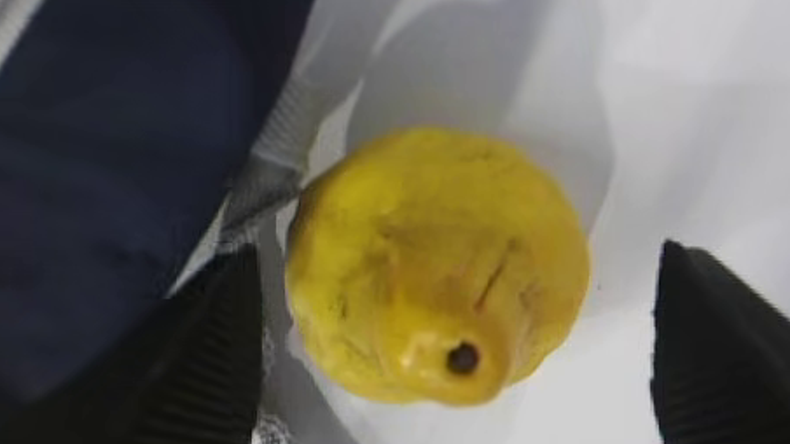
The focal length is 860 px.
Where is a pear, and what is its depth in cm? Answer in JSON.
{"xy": [436, 263], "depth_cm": 19.5}
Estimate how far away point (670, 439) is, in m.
0.114
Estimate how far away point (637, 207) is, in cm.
25.2
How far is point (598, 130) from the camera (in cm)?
25.4
